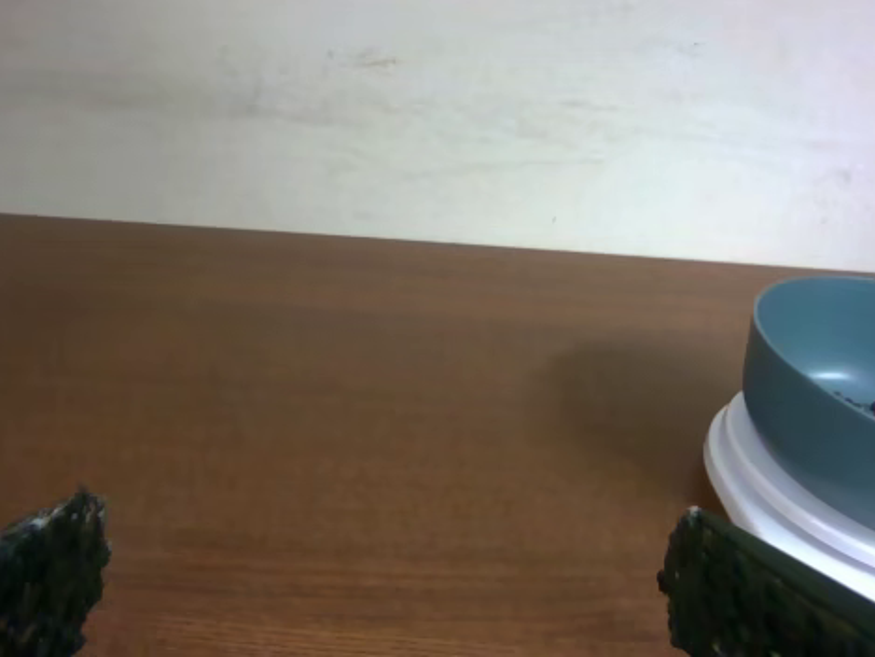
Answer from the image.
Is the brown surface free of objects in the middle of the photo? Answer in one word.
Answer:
Yes
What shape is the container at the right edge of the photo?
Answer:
Round, like a bowl
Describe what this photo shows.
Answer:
A brown wood-grain surface fills most of the view, with a pale, scuffed wall or panel behind it. At the right edge, a blue-green bowl sits on a white base and is partly cut off. Two dark, rough-textured gripper fingers poke in at the bottom corners.
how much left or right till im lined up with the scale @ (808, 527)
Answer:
I'd say 19.4 cm right.
